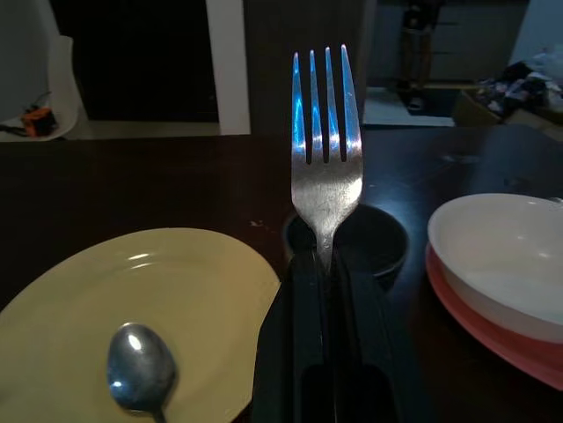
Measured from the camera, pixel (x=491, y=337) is 234 millimetres away.
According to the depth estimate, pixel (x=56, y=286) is 286 millimetres from the camera.
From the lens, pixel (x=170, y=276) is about 300 millimetres away.
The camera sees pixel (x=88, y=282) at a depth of 293 millimetres.
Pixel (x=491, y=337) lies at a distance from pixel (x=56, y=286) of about 330 millimetres.
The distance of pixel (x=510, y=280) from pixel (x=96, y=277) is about 337 millimetres.
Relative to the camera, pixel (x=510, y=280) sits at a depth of 273 millimetres.
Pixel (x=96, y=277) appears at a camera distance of 297 millimetres.
